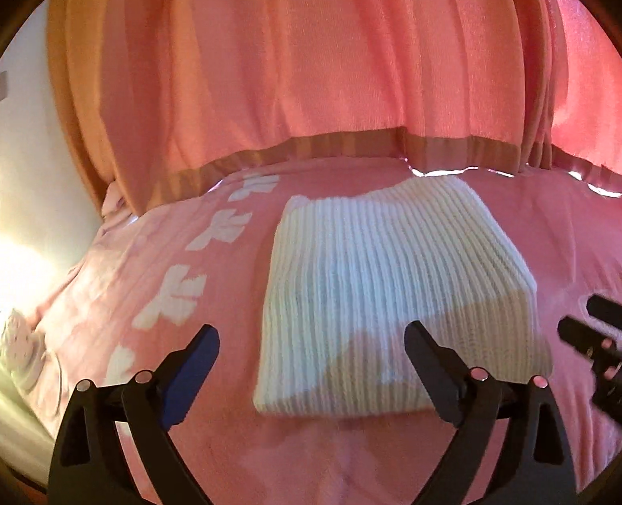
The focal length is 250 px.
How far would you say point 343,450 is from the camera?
13.1 centimetres

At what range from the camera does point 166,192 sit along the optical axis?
1.527 ft

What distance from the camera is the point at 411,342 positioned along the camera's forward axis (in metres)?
0.103

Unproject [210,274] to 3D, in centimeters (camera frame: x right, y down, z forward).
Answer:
(-13.0, 2.9, 29.8)

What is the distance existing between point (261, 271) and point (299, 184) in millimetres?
223

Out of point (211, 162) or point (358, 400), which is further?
point (211, 162)

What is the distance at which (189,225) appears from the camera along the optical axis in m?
0.412

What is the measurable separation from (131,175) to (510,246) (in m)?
0.613

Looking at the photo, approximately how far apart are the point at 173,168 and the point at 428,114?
0.506 metres

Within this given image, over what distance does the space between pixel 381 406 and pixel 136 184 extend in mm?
561

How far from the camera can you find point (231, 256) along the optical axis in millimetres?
322

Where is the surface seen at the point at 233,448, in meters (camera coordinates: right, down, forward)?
(-0.060, 0.150, 0.137)

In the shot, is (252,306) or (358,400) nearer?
(358,400)

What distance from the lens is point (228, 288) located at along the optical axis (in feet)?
0.903

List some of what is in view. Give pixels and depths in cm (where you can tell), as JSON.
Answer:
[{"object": "hanging curtain", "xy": [311, 75], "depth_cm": 35.5}, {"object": "pink blanket", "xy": [411, 467]}]

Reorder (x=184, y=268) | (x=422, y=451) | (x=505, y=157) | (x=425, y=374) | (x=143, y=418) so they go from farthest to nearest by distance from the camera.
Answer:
(x=505, y=157) → (x=184, y=268) → (x=422, y=451) → (x=425, y=374) → (x=143, y=418)

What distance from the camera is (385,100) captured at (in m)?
0.389

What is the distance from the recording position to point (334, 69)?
348 mm
